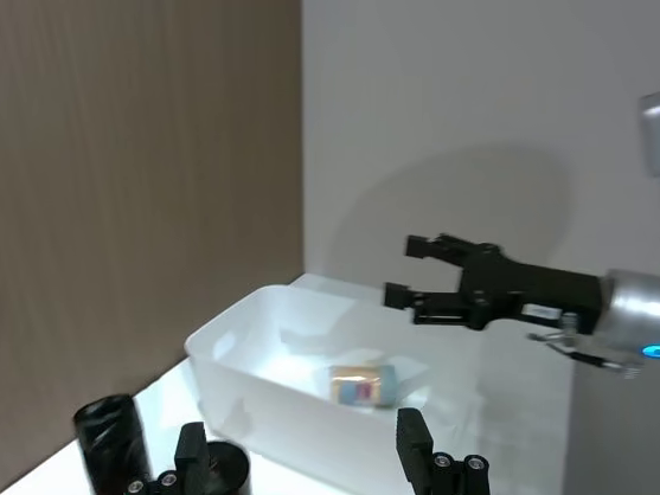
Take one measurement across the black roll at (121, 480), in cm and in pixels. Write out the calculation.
True size ≈ 4.1 cm
Edge pixels: (93, 488), (148, 473)
Size in pixels = sqrt((148 - 93)^2 + (488 - 473)^2) = 57 px
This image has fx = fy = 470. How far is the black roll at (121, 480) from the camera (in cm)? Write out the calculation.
Depth = focal length * true size / size in pixels = 470 * 4.1 / 57 = 33.8 cm
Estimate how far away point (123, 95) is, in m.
0.516
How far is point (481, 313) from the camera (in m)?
0.324
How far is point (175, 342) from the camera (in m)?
0.673
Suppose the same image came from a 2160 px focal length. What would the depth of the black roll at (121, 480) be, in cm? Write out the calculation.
Depth = focal length * true size / size in pixels = 2160 * 4.1 / 57 = 155.4 cm
